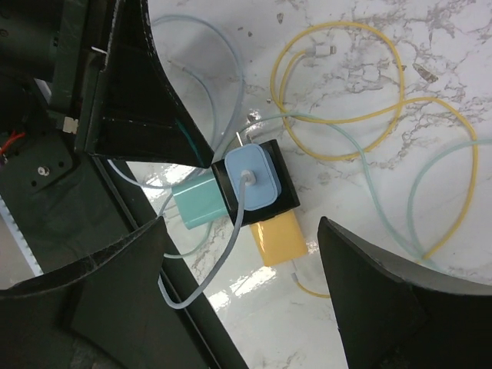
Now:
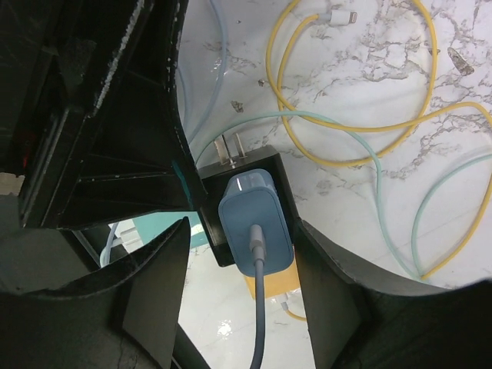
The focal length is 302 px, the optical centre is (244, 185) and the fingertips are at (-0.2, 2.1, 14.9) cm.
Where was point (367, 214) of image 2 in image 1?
[364, 200]
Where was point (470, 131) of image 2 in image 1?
[445, 126]
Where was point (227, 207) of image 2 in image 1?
[228, 158]
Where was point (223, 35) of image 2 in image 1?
[240, 71]
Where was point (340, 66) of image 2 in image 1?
[327, 84]
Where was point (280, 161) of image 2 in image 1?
[276, 145]
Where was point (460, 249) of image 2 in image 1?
[457, 231]
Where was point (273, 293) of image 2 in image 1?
[280, 257]
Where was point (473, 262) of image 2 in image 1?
[472, 244]
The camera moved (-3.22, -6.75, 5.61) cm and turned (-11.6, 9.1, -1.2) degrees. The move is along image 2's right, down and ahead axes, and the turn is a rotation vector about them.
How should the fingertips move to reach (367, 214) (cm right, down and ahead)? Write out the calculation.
In image 1: (364, 200)
Lens distortion: small
Without the rotation = (364, 200) rotated by (11.6, -9.1, 1.2) degrees = (312, 141)
Disparity in y = 141 − 214 = -73 px
Pixels from centre = 141 − 185 = -44 px
Depth = (focal length × move down − pixels from centre × move ahead) ÷ disparity = (302 × (-6.75) − (-44) × 5.61) ÷ (-73) = (-2038.5 − (-246.84)) ÷ (-73) = -1791.66 ÷ (-73) = 24.5 cm
Right of the camera = (x − centre x) × depth ÷ focal length = (367 − 244) × 24.5 ÷ 302 = 10.0 cm
Down from the camera = (y − centre y) × depth ÷ focal length = (214 − 185) × 24.5 ÷ 302 = 2.4 cm
Offset = (right, down, depth) − fingertips = (10.0, 2.4, 24.5) − (-0.2, 2.1, 14.9) = (10.2, 0.3, 9.6) cm
Between the fingers? no
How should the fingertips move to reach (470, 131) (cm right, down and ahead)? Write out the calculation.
In image 1: (445, 126)
Lens distortion: small
Without the rotation = (445, 126) rotated by (11.6, -9.1, 1.2) degrees = (393, 71)
Disparity in x = 393 − 470 = -77 px
Pixels from centre = 393 − 244 = 149 px
Depth = (focal length × move right − pixels from centre × move ahead) ÷ disparity = (302 × (-3.22) − 149 × 5.61) ÷ (-77) = (-972.44 − 835.89) ÷ (-77) = -1808.33 ÷ (-77) = 23.5 cm
Right of the camera ≈ 17.8 cm
Down from the camera ≈ -4.2 cm
Offset = (right, down, depth) − fingertips = (17.8, -4.2, 23.5) − (-0.2, 2.1, 14.9) = (18.0, -6.3, 8.6) cm
Between the fingers? no
